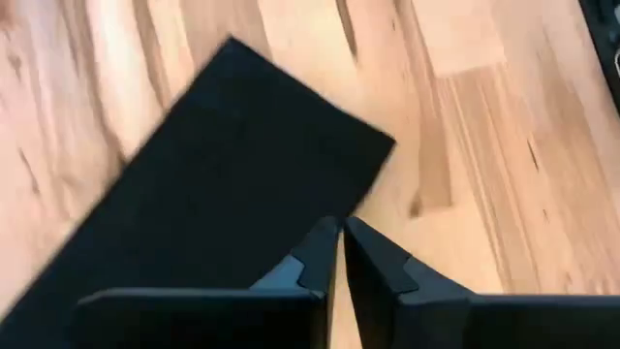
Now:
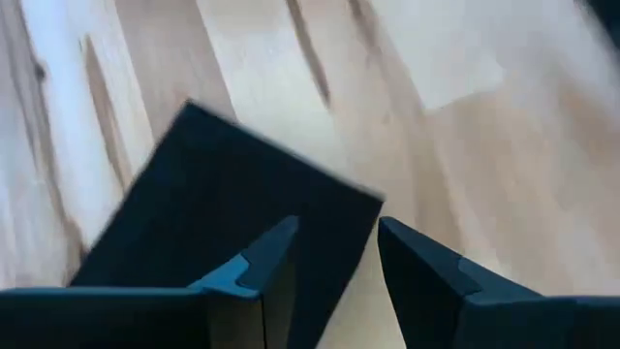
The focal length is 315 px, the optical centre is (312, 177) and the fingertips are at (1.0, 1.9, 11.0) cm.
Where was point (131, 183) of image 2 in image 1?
[169, 103]
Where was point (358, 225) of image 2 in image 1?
[370, 160]
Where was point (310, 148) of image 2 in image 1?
[334, 93]
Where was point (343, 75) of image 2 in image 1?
[371, 34]
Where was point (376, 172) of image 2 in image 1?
[390, 119]
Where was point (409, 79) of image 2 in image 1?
[426, 46]
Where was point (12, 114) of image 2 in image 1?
[54, 25]
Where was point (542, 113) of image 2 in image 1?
[532, 92]
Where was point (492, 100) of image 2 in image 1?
[492, 76]
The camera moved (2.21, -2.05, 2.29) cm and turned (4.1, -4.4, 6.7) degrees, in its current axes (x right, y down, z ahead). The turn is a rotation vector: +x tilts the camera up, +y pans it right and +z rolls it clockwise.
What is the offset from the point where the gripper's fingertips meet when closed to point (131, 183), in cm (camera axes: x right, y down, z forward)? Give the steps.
In image 1: (169, 103)
Lens distortion: small
Corrected for the turn = (169, 103) rotated by (-4.1, 4.4, -6.7) degrees = (193, 143)
Disparity in x = 193 - 131 = 62 px
Pixels from centre = 193 - 312 = -119 px
Depth = (focal length · move right - pixels from centre · move ahead) / disparity = (315 · 2.21 - (-119) · 2.29) / 62 = (696.15 - (-272.51)) / 62 = 968.66 / 62 = 15.6 cm
Right of the camera = (x - centre x) · depth / focal length = (131 - 312) · 15.6 / 315 = -9.0 cm
Down from the camera = (y - centre y) · depth / focal length = (183 - 177) · 15.6 / 315 = 0.3 cm
From the fingertips = (right, down, depth) - fingertips = (-9.0, 0.3, 15.6) - (1.0, 1.9, 11.0) = (-10.0, -1.6, 4.6) cm
If I closed now, would that point be between the fingertips? no
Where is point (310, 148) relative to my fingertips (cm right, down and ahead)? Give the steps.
In image 1: (334, 93)
Lens distortion: small
Corrected for the turn = (334, 93) rotated by (-4.1, 4.4, -6.7) degrees = (349, 113)
Disparity in x = 349 - 310 = 39 px
Pixels from centre = 349 - 312 = 37 px
Depth = (focal length · move right - pixels from centre · move ahead) / disparity = (315 · 2.21 - 37 · 2.29) / 39 = (696.15 - 84.73) / 39 = 611.42 / 39 = 15.7 cm
Right of the camera = (x - centre x) · depth / focal length = (310 - 312) · 15.7 / 315 = -0.1 cm
Down from the camera = (y - centre y) · depth / focal length = (148 - 177) · 15.7 / 315 = -1.4 cm
From the fingertips = (right, down, depth) - fingertips = (-0.1, -1.4, 15.7) - (1.0, 1.9, 11.0) = (-1.1, -3.3, 4.7) cm
If I closed now, would that point be between the fingertips? no
